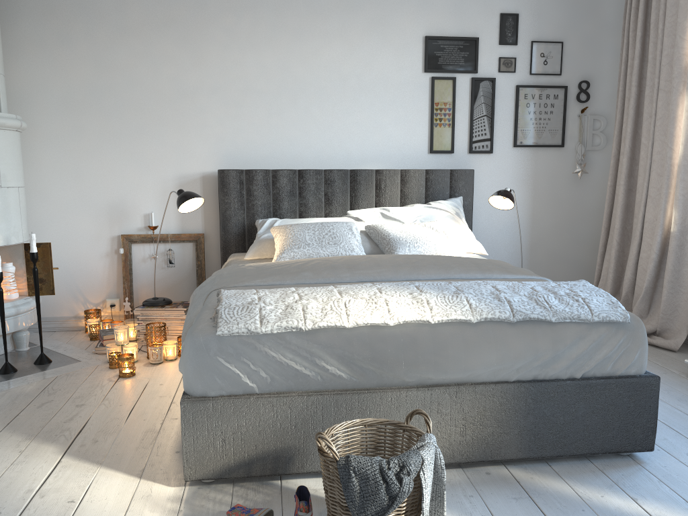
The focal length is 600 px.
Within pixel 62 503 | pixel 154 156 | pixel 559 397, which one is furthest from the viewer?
pixel 154 156

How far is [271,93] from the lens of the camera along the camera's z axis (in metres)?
3.88

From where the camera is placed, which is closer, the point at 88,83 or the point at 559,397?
the point at 559,397

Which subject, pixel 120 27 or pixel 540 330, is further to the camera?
pixel 120 27

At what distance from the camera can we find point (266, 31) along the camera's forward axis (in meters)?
3.82

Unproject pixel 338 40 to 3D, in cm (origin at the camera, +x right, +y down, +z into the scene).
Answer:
(-4, -149, 388)

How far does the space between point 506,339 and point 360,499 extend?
2.55 feet

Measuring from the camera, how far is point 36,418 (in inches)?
99.3

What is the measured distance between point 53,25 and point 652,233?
12.6 ft

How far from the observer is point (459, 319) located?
1981mm

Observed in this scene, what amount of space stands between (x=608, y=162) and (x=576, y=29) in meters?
0.94

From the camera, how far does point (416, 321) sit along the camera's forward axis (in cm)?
197

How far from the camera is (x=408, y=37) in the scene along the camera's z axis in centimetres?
394

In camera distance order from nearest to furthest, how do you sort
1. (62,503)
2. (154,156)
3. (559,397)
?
(62,503) → (559,397) → (154,156)

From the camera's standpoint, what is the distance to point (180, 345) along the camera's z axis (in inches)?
132

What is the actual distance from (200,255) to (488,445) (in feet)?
8.16

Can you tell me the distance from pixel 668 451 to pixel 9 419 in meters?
2.63

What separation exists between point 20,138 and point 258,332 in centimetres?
243

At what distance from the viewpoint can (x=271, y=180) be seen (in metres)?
3.81

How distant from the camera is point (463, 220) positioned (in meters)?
3.82

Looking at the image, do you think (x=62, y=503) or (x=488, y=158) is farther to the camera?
(x=488, y=158)

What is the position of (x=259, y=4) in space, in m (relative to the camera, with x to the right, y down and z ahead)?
(-0.54, -1.68, 3.79)

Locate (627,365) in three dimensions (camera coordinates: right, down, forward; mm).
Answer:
(986, 337, 2075)
